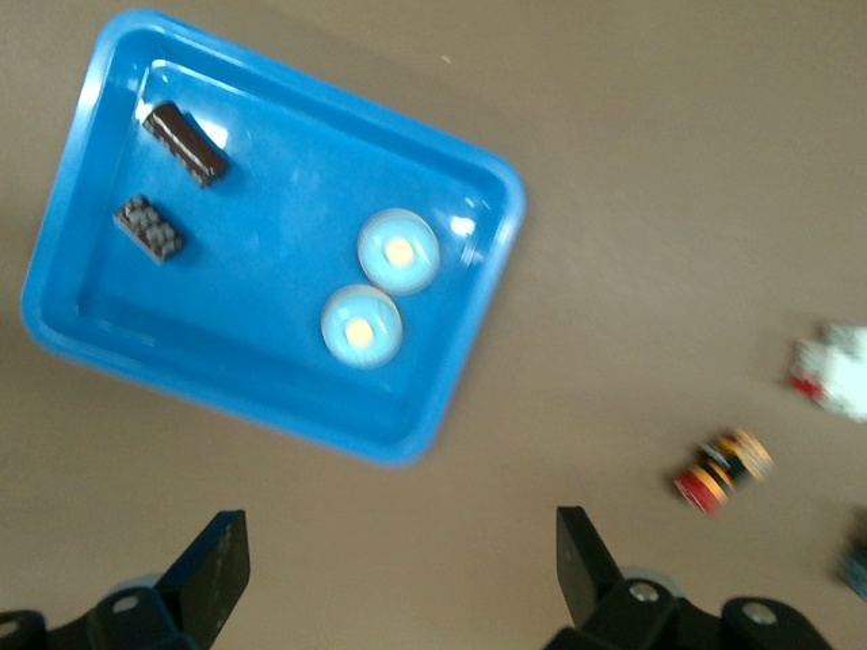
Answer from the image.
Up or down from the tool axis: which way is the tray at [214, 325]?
up
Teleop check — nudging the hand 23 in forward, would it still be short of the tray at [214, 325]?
nope
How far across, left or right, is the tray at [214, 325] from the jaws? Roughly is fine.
7 in to the left
